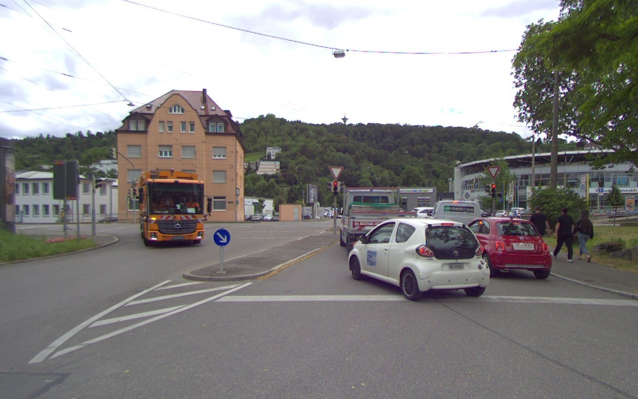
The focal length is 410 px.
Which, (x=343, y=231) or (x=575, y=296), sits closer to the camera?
(x=575, y=296)

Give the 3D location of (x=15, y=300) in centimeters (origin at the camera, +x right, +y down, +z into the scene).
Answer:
(-529, 169, 728)

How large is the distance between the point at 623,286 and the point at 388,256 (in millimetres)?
5461

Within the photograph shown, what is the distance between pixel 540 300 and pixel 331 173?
56.2 feet

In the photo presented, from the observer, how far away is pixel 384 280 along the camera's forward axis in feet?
26.5

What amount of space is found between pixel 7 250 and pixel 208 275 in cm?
923

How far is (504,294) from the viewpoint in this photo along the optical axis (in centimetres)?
780

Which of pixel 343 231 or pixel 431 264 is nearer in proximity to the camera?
pixel 431 264

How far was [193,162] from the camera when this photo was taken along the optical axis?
56600mm

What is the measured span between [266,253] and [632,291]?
380 inches

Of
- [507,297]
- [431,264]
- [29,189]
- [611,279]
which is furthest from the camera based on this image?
[29,189]

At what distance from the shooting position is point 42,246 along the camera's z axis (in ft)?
50.7

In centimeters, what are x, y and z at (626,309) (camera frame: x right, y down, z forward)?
(537, 184, 686)

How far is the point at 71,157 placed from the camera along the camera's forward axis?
57.6ft

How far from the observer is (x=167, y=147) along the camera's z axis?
56529 millimetres

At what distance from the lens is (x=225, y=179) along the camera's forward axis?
5722cm

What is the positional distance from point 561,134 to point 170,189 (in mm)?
27063

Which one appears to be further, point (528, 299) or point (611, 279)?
point (611, 279)

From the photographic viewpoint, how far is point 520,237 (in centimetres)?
1000

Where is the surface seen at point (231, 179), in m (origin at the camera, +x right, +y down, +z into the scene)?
(-12.10, -2.62, 57.33)

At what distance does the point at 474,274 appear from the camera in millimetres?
7370

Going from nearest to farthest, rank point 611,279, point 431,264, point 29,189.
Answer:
point 431,264
point 611,279
point 29,189

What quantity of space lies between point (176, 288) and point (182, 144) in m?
51.8
